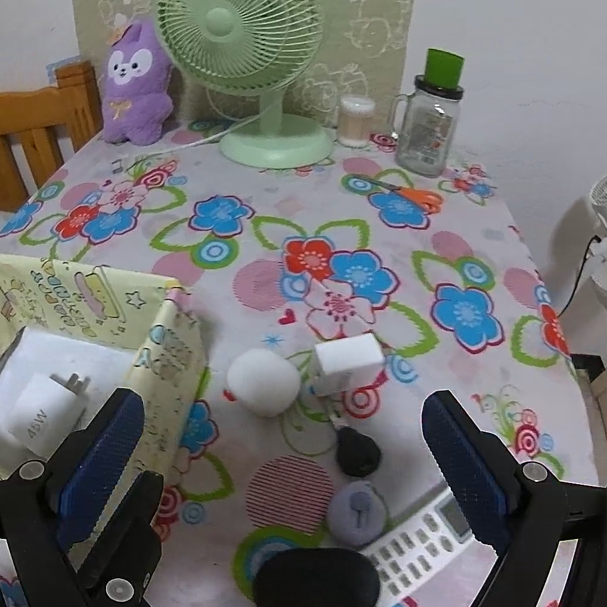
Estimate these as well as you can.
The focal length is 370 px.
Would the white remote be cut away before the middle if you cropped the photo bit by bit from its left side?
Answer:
No.
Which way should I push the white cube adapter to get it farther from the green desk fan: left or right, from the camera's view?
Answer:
Right.
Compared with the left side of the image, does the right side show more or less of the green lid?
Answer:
More.
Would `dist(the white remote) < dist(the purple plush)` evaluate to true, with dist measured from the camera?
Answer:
Yes.
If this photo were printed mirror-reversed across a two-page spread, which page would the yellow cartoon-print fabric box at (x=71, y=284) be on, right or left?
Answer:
Right.
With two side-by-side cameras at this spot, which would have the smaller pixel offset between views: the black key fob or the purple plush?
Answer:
The purple plush.
